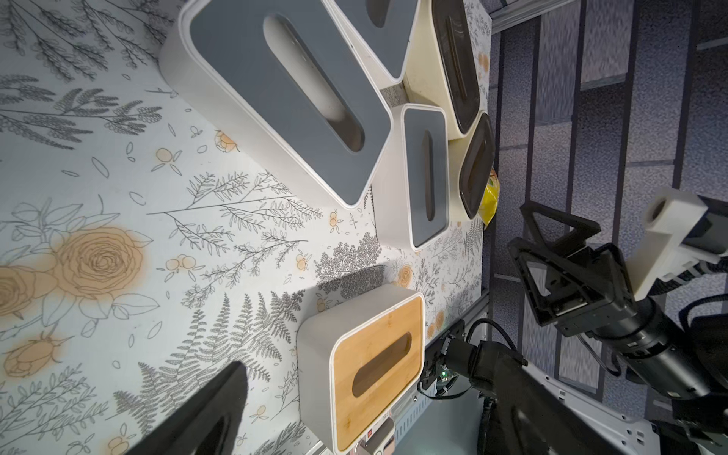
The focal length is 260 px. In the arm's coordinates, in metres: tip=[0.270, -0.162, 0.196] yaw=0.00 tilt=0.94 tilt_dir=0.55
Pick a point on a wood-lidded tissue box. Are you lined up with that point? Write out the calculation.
Wood-lidded tissue box: at (360, 345)
Spot straight below the gripper: (204, 286)
Error right in the image: about 0.128 m
Error up in the image: about -0.075 m
Image right, in the arm's axes = (cos(yaw), sin(yaw)) = (cos(0.00), sin(0.00)) = (1.000, 0.000)
Image up, in the arm's axes = (-sin(yaw), cos(yaw)) = (0.000, 1.000)
Move = error right * image right + error up * image up = 0.128 * (1.000, 0.000) + (-0.075) * (0.000, 1.000) = (0.128, -0.075) m
Goal = tip + move = (0.270, -0.162) + (0.128, -0.075) = (0.398, -0.237) m
Length of the move = sqrt(0.128^2 + (-0.075)^2) = 0.148 m
Lined up (within 0.02 m)? 0.148 >= 0.02, so no
